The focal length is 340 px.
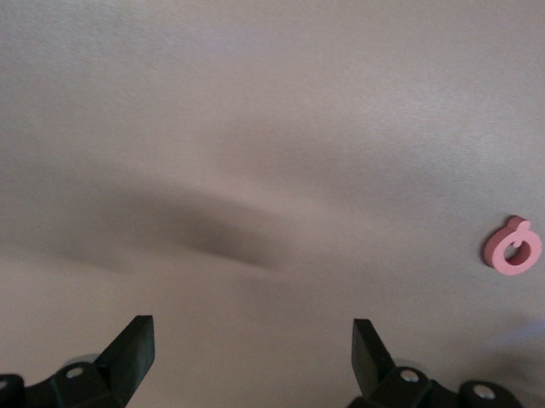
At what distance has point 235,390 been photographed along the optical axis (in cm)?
24.3

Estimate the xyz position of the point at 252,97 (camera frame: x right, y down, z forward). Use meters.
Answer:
(-0.011, -0.056, 0.179)

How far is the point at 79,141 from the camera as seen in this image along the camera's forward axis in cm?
18.0

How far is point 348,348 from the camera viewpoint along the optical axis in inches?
9.37

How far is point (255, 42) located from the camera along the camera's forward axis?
0.171 meters

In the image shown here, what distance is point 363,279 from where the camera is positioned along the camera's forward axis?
0.722 feet

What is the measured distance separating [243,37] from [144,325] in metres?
0.143

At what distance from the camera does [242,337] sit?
22.8 centimetres

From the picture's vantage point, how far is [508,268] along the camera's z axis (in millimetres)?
218

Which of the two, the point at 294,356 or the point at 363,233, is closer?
the point at 363,233

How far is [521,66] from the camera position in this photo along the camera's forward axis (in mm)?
183

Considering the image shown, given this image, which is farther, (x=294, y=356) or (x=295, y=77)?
(x=294, y=356)

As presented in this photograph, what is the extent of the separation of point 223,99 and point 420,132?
111 mm

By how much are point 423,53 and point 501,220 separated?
4.63 inches

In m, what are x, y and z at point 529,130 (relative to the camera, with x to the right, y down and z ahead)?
(0.151, -0.043, 0.195)

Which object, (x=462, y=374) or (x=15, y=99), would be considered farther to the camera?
(x=462, y=374)

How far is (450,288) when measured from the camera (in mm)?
228

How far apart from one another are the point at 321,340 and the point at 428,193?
123 millimetres

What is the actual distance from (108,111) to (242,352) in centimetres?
17.4

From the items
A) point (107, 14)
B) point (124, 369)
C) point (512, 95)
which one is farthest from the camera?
point (512, 95)

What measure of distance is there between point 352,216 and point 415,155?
0.167 ft

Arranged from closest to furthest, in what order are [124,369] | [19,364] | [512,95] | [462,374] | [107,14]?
[124,369], [107,14], [512,95], [19,364], [462,374]

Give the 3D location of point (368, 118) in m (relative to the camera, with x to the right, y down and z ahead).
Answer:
(0.053, -0.047, 0.187)
